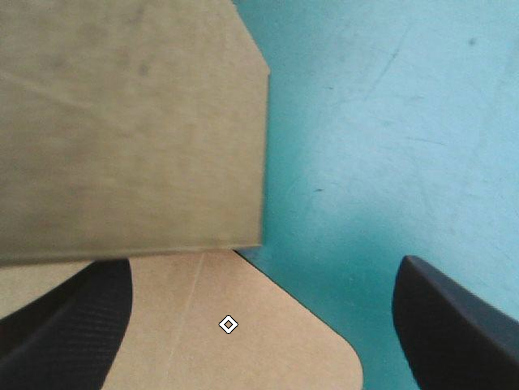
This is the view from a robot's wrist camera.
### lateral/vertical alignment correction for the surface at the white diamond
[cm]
1.8 centimetres to the left and 7.7 centimetres down.

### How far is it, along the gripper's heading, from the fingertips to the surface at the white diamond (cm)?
7.0 centimetres in the pointing direction.

